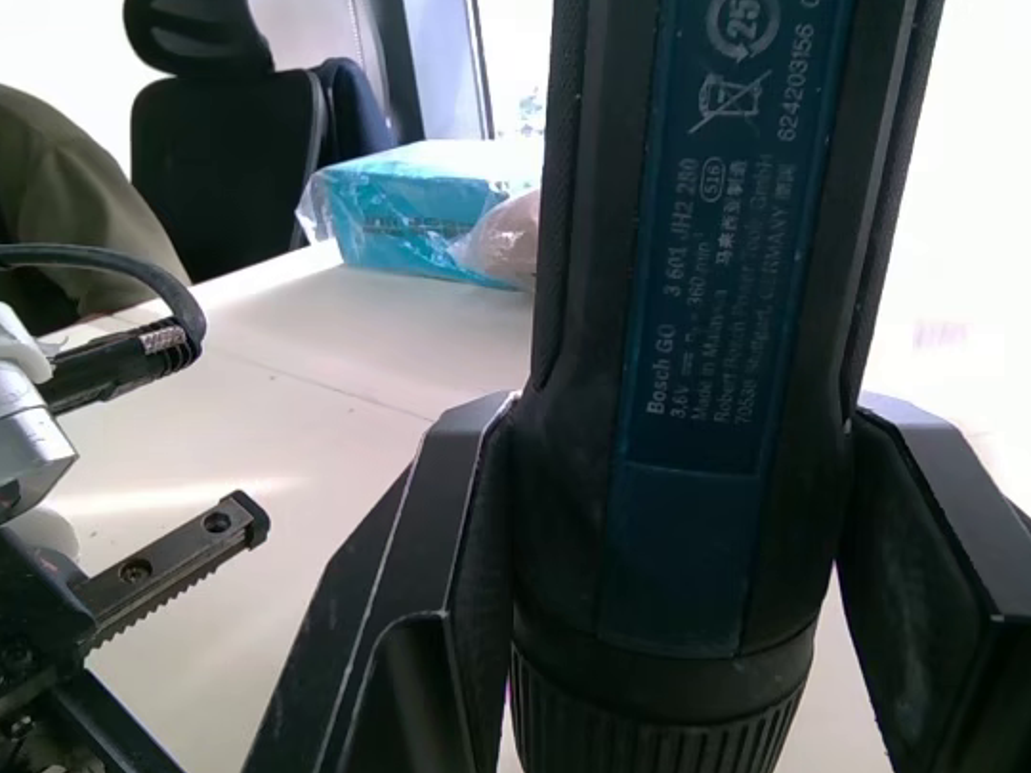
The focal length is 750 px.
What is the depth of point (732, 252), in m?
0.063
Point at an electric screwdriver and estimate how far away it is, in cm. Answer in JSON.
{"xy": [736, 90], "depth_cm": 6.0}
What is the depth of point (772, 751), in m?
0.087
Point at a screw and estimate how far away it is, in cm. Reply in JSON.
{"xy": [132, 571], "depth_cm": 16.6}
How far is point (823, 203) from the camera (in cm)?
6.2
